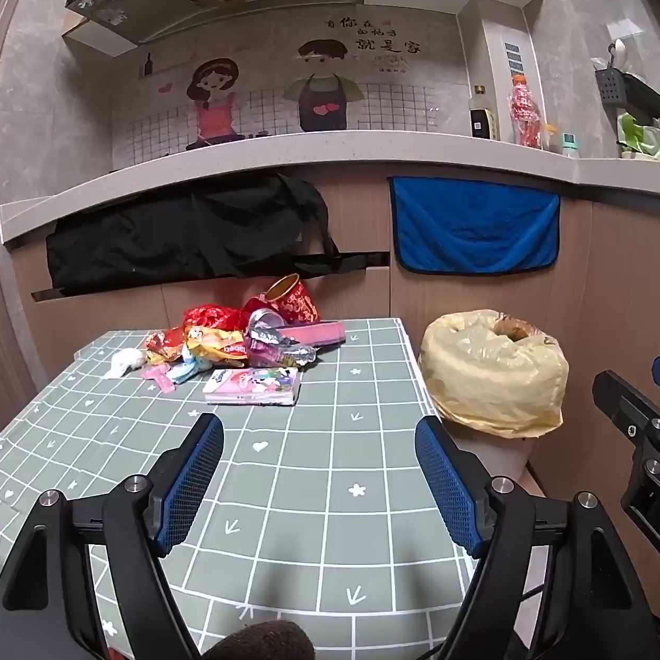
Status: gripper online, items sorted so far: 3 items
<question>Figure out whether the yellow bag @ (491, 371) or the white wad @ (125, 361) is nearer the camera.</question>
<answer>The yellow bag.</answer>
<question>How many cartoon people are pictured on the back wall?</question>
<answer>There are two cartoon people on the wall.</answer>
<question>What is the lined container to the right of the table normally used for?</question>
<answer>Holding rubbish.</answer>
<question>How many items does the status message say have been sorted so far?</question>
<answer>The status message says 3 items have been sorted.</answer>
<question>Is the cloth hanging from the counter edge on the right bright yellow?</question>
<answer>No, it's blue.</answer>
